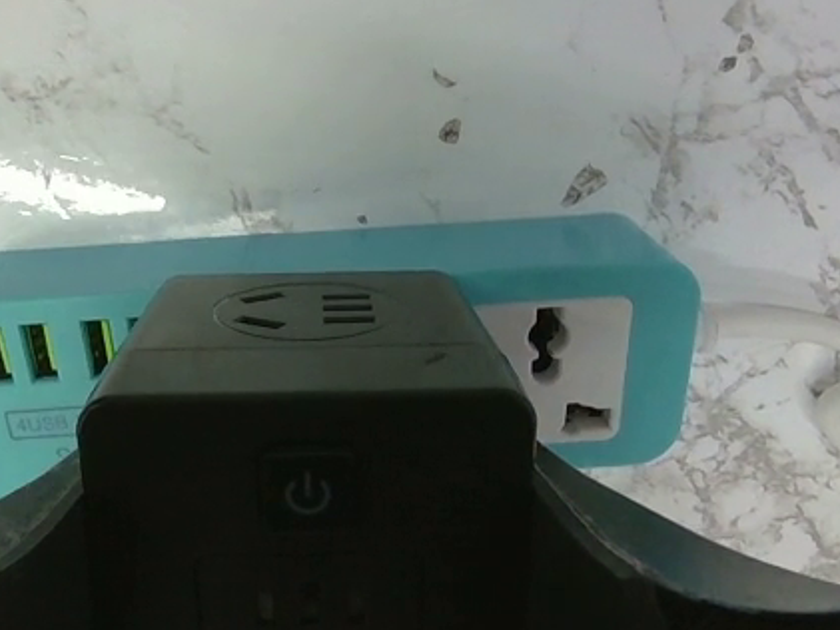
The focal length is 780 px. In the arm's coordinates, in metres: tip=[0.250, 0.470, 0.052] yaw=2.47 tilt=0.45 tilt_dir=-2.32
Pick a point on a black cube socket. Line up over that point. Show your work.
Black cube socket: at (306, 441)
Going straight down, the gripper lands at: (311, 437)
Offset right in the picture ≈ -0.001 m
Offset up in the picture ≈ 0.024 m
Picture right, in the arm's axes = (cos(yaw), sin(yaw)) = (cos(2.47), sin(2.47)) = (-0.783, 0.622)
Picture up, in the arm's axes = (-sin(yaw), cos(yaw)) = (-0.622, -0.783)
Move = offset right × picture right + offset up × picture up = -0.001 × (-0.783, 0.622) + 0.024 × (-0.622, -0.783) = (-0.014, -0.019) m
New position = tip + move = (0.250, 0.470) + (-0.014, -0.019) = (0.236, 0.451) m
Length of the move = √((-0.014)² + (-0.019)²) = 0.024 m
Lined up to begin with (within 0.02 m)? 0.024 ≥ 0.02, so no
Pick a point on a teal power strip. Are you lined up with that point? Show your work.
Teal power strip: at (16, 345)
Going straight down, the gripper lands at: (311, 437)
Offset right in the picture ≈ -0.058 m
Offset up in the picture ≈ 0.012 m
Picture right, in the arm's axes = (cos(yaw), sin(yaw)) = (cos(2.47), sin(2.47)) = (-0.783, 0.622)
Picture up, in the arm's axes = (-sin(yaw), cos(yaw)) = (-0.622, -0.783)
Move = offset right × picture right + offset up × picture up = -0.058 × (-0.783, 0.622) + 0.012 × (-0.622, -0.783) = (0.038, -0.045) m
New position = tip + move = (0.250, 0.470) + (0.038, -0.045) = (0.288, 0.425) m
Length of the move = √(0.038² + (-0.045)²) = 0.059 m
Lined up (within 0.02 m)? 0.059 ≥ 0.02, so no
